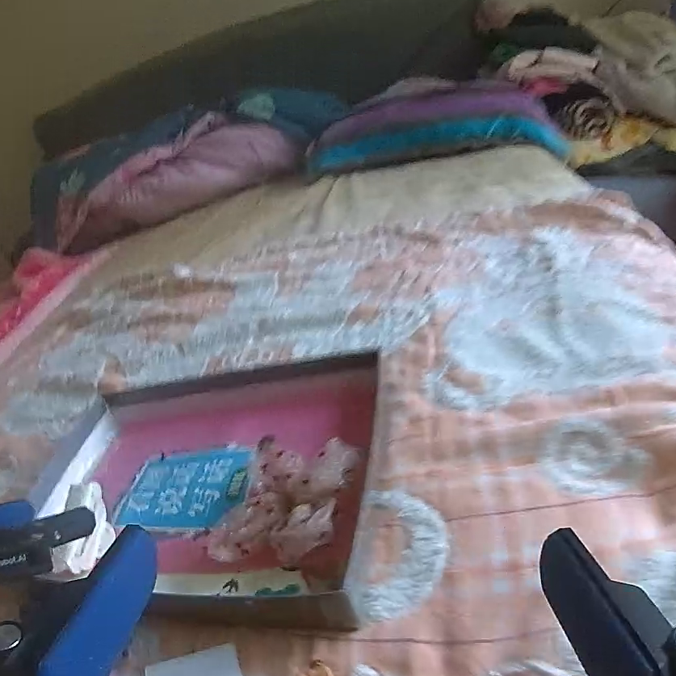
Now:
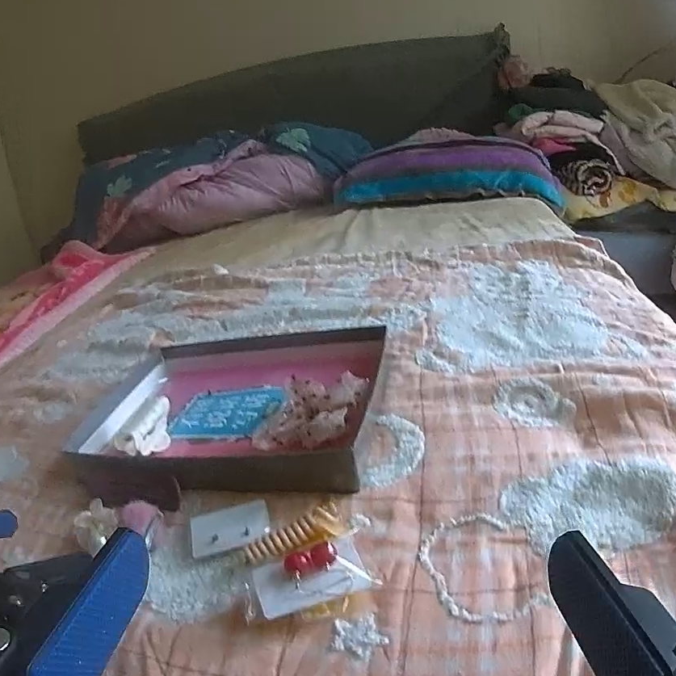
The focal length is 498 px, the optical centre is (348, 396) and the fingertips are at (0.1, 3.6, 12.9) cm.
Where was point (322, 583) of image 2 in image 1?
out of view
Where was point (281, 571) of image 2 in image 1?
out of view
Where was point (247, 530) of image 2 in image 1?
out of view
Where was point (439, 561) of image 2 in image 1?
out of view
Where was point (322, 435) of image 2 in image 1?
[302, 547]
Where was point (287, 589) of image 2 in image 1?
out of view
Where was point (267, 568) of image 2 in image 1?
out of view
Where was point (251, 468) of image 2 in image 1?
[209, 606]
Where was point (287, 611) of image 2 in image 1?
out of view
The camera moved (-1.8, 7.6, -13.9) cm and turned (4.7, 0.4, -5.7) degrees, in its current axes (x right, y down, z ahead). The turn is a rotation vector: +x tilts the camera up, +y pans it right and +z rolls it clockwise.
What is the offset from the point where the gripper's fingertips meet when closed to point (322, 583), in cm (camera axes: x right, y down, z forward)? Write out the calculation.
In image 1: out of view, so can't triangulate
Depth by eye ≈ 29.3 cm
Right of the camera ≈ -1.6 cm
Down from the camera ≈ 11.6 cm
Offset = (right, down, depth) − fingertips = (-1.6, 11.6, 29.3) − (0.1, 3.6, 12.9) = (-1.7, 8.0, 16.4) cm
Would the fingertips close on that exact spot? no
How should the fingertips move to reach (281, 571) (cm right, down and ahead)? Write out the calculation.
In image 1: out of view, so can't triangulate
Depth by eye ≈ 30.4 cm
Right of the camera ≈ -4.3 cm
Down from the camera ≈ 11.2 cm
Offset = (right, down, depth) − fingertips = (-4.3, 11.2, 30.4) − (0.1, 3.6, 12.9) = (-4.4, 7.6, 17.5) cm
Would the fingertips close on that exact spot? no
